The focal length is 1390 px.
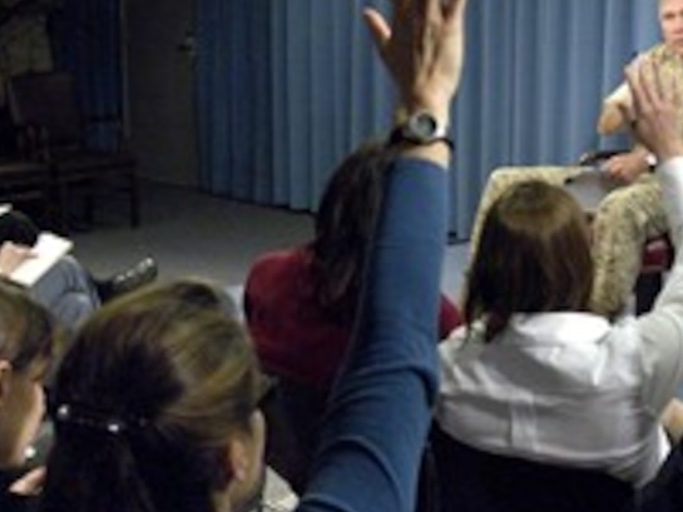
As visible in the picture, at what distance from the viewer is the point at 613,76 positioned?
20.3 ft

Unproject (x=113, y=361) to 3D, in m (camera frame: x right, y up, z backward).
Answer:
(-0.17, -0.08, -1.01)

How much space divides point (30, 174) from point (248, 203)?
1.60m

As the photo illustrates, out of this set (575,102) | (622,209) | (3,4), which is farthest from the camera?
(3,4)

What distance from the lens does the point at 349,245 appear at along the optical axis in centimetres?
234

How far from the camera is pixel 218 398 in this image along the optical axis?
1.01 meters

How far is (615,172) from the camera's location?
14.4 feet

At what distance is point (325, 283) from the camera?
7.73 feet

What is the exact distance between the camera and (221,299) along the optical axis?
1.14 metres

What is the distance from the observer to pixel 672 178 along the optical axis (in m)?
2.00

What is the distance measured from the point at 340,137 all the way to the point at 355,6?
0.72 m

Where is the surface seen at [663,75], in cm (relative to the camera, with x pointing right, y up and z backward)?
(46, 26, -197)

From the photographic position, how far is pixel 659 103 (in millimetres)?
1887

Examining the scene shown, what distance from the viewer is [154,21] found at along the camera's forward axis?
29.6 ft

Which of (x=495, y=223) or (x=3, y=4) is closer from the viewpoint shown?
(x=495, y=223)

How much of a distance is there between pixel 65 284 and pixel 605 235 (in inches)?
66.3

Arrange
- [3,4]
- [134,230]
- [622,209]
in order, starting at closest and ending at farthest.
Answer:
[622,209] < [134,230] < [3,4]

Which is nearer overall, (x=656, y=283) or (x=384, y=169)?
(x=384, y=169)

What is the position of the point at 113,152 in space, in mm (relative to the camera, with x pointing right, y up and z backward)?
(-1313, 599, -8052)

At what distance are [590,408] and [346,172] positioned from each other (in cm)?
60

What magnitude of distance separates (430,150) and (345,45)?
6492 millimetres

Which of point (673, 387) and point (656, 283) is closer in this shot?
point (673, 387)

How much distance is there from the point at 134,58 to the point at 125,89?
23 centimetres
